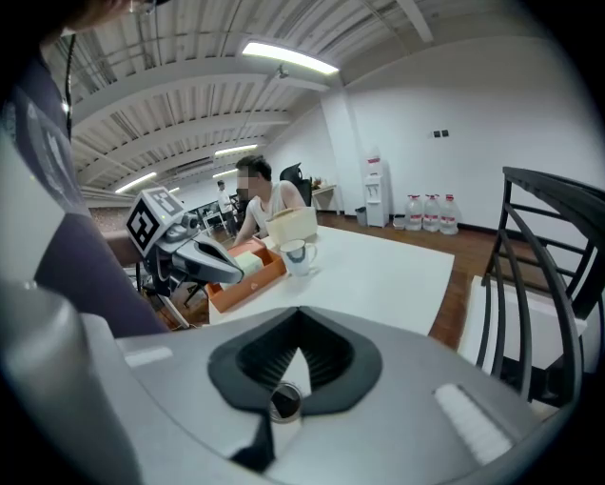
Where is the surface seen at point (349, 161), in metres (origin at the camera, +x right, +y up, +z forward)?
(0.829, 1.424, 2.260)

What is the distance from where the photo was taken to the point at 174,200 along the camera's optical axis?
0.593 ft

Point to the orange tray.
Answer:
(242,283)

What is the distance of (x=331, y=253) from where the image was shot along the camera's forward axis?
48.7 centimetres

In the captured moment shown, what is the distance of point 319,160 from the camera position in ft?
9.786

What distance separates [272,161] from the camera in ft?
14.279

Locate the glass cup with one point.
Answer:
(296, 254)

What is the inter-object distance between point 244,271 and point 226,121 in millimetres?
3779

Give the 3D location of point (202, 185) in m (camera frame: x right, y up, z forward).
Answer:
(-3.504, 1.975, 4.223)

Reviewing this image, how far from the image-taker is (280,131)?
136.17 inches

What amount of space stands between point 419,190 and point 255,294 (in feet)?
8.129

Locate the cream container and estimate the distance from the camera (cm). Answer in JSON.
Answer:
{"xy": [295, 226], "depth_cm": 58.1}

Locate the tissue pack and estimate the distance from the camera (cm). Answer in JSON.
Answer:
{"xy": [248, 260], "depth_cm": 41.4}

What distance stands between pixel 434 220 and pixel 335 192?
201.2 cm

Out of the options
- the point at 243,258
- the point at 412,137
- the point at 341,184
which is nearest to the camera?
the point at 243,258

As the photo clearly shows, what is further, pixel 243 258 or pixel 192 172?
pixel 192 172

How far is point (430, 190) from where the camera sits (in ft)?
5.203

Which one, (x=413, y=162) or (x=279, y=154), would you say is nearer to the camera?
(x=413, y=162)

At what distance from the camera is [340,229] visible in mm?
2563

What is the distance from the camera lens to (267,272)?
41.8 cm

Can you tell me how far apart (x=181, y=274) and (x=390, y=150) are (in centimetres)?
264.6
